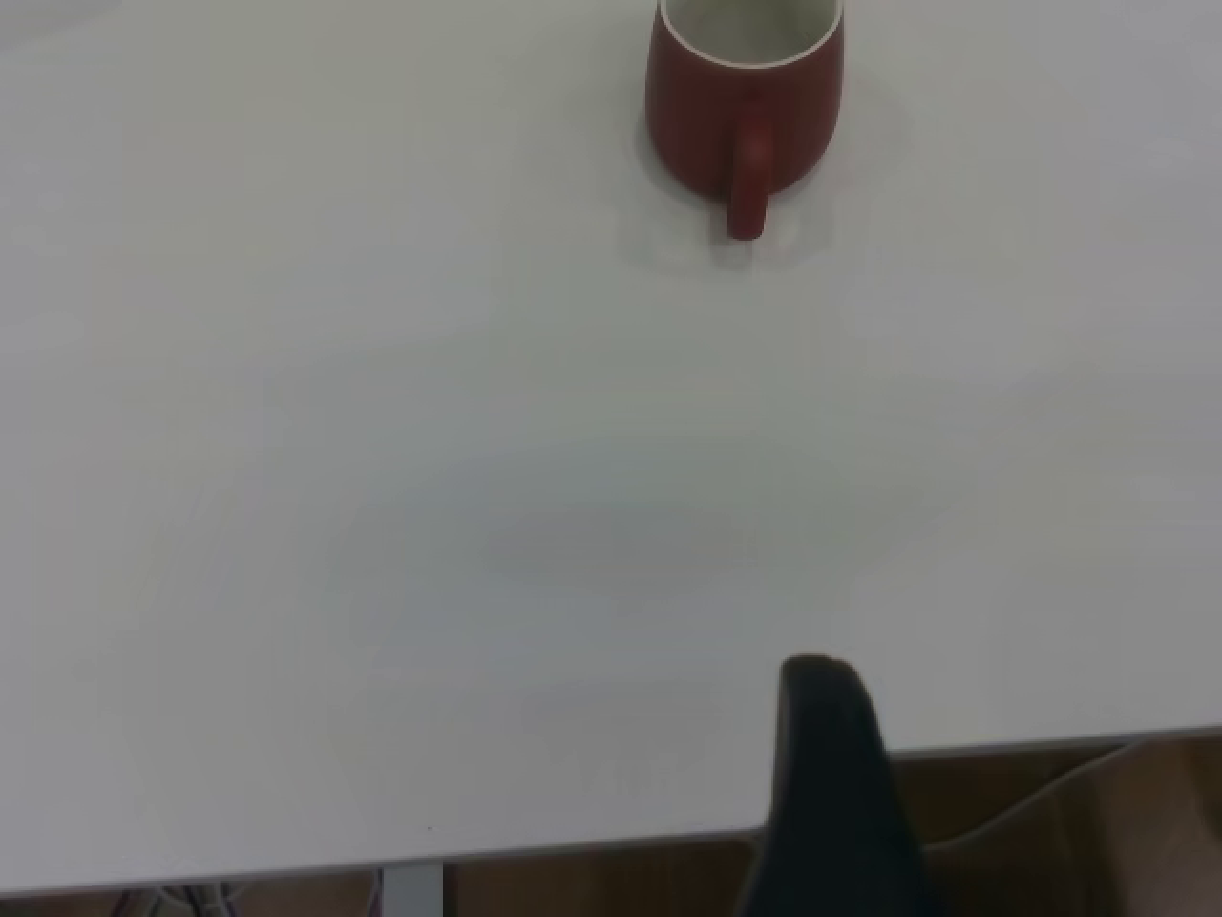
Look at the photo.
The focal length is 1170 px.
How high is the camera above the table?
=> 0.467m
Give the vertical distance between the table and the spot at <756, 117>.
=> 0.066m
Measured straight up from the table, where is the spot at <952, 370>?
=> 0.000m
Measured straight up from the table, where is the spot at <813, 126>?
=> 0.046m
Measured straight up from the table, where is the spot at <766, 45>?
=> 0.046m
